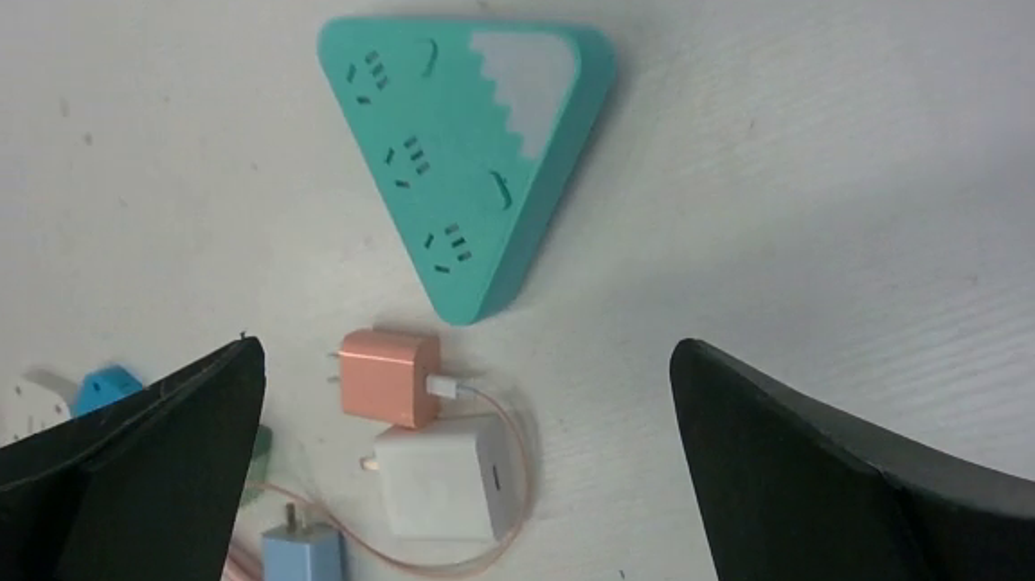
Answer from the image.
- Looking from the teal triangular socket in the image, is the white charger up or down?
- down
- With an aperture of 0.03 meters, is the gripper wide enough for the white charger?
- no
